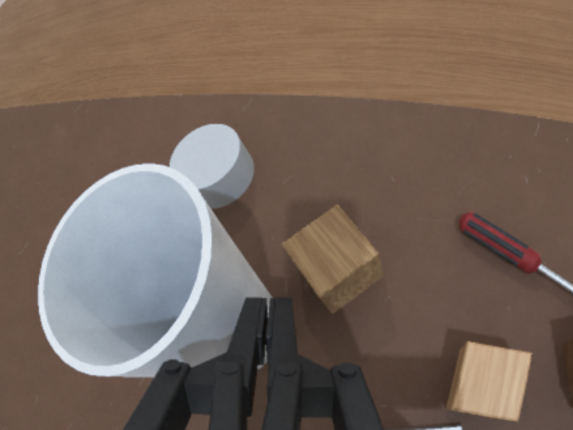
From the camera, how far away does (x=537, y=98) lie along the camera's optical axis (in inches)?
38.61

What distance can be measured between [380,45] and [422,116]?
3.719 feet

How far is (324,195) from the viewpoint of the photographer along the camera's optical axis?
9.24 inches

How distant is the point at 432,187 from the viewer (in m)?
0.217

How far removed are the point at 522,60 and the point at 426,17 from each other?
373mm

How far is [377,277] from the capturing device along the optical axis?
0.653 feet

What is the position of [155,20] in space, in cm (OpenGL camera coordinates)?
(-63.4, 93.7, -175.0)

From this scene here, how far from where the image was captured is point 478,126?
225 millimetres

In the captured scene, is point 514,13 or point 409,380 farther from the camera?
point 514,13

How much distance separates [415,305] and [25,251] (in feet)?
0.994

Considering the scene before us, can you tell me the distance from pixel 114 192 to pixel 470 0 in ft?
4.961

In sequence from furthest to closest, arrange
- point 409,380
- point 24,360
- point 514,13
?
point 514,13 > point 24,360 > point 409,380

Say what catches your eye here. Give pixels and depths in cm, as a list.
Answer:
- cube (334, 258): 18.0 cm
- cup (142, 277): 18.1 cm
- block (490, 380): 14.0 cm
- cylinder (214, 164): 23.7 cm
- screwdriver (521, 256): 17.4 cm

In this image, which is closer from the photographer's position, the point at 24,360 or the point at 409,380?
the point at 409,380

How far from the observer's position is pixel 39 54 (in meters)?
2.090

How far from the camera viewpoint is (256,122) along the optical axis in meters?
0.277

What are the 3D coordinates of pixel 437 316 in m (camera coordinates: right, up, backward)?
(0.074, -0.050, -0.185)

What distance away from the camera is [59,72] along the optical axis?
1.850 meters
